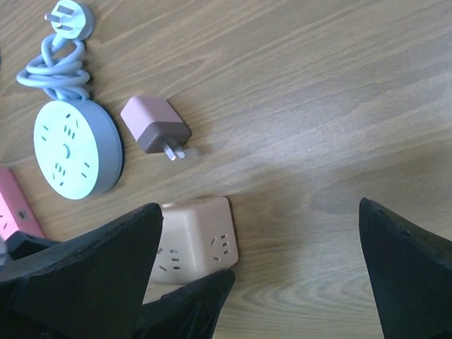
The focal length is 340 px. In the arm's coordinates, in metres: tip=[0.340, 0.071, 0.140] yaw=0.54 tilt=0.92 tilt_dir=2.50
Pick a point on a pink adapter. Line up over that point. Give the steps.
Pink adapter: at (13, 214)
Where the gripper would land: (335, 184)
Offset right in the image ~ -0.383 m
Offset up in the image ~ -0.047 m
Image right, in the arm's axes = (cos(yaw), sin(yaw)) = (cos(0.54), sin(0.54)) = (0.858, 0.514)
Image up, in the arm's axes = (-sin(yaw), cos(yaw)) = (-0.514, 0.858)
Move = offset right * image right + offset up * image up = -0.383 * (0.858, 0.514) + (-0.047) * (-0.514, 0.858) = (-0.304, -0.237) m
Goal = tip + move = (0.340, 0.071) + (-0.304, -0.237) = (0.036, -0.166) m
Length of the move = sqrt((-0.304)**2 + (-0.237)**2) = 0.385 m
Lined up before the move (within 0.02 m)? 0.385 >= 0.02, so no
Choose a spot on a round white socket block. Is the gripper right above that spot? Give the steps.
Round white socket block: at (76, 137)
Where the gripper would land: (335, 184)
Offset right in the image ~ -0.241 m
Offset up in the image ~ 0.041 m
Image right, in the arm's axes = (cos(yaw), sin(yaw)) = (cos(0.54), sin(0.54)) = (0.858, 0.514)
Image up, in the arm's axes = (-sin(yaw), cos(yaw)) = (-0.514, 0.858)
Move = offset right * image right + offset up * image up = -0.241 * (0.858, 0.514) + 0.041 * (-0.514, 0.858) = (-0.228, -0.089) m
Goal = tip + move = (0.340, 0.071) + (-0.228, -0.089) = (0.112, -0.018) m
Length of the move = sqrt((-0.228)**2 + (-0.089)**2) = 0.245 m
Lined up (within 0.02 m)? 0.245 >= 0.02, so no
